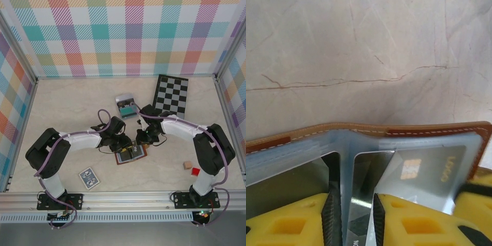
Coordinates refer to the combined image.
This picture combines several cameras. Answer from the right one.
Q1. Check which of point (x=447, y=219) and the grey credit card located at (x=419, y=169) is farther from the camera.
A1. grey credit card located at (x=419, y=169)

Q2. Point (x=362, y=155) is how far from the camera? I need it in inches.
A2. 3.4

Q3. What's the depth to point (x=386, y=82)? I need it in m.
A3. 0.103

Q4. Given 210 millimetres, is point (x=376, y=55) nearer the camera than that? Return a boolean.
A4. true

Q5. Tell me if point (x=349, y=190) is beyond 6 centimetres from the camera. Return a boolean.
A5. true

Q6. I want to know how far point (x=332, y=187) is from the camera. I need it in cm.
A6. 8.9

